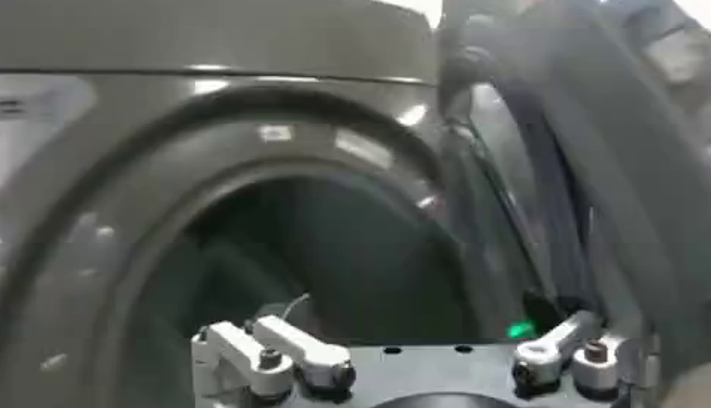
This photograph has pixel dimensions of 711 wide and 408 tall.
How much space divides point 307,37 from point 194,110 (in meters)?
0.16

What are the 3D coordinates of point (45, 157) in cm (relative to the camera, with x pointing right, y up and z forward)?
(-21.3, 3.3, 35.8)

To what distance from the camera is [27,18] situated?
1.236ft

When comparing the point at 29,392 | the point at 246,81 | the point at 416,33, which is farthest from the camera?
the point at 416,33

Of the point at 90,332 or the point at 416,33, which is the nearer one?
the point at 90,332

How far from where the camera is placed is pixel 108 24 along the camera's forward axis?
40.7 centimetres

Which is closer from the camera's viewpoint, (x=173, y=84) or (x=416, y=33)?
(x=173, y=84)

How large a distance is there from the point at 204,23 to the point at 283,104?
0.328ft

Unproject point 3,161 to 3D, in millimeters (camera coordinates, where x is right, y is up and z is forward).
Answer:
(-232, 29, 345)

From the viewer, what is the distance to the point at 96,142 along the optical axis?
0.38 m

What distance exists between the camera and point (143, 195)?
0.39 metres

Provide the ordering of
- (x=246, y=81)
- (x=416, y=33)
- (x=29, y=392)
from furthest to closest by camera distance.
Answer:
(x=416, y=33) → (x=246, y=81) → (x=29, y=392)

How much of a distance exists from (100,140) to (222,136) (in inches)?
3.71

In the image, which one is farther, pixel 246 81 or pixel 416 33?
pixel 416 33

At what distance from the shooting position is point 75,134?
37.2 centimetres

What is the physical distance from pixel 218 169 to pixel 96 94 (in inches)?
4.10

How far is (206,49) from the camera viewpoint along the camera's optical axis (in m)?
0.45

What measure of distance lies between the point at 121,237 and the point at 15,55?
148 mm

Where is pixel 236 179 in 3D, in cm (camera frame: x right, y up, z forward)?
(-10.1, 2.1, 43.1)

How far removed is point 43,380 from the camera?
0.33m

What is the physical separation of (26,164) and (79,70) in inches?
3.28

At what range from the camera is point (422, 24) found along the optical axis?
64.7 cm

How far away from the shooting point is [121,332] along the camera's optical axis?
0.36m
